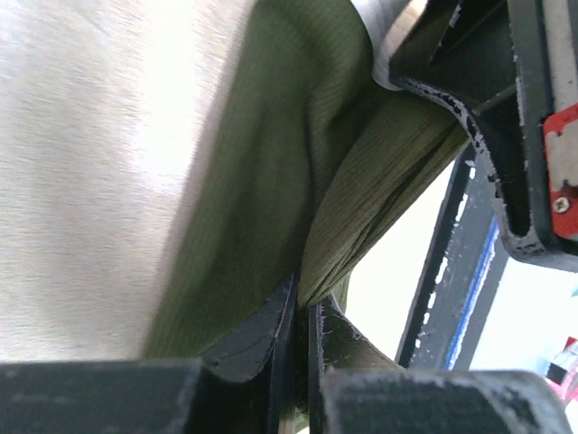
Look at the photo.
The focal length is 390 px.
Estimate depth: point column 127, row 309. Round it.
About 13 cm
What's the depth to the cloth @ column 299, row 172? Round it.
About 14 cm
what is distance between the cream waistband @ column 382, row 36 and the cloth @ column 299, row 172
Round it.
About 6 cm
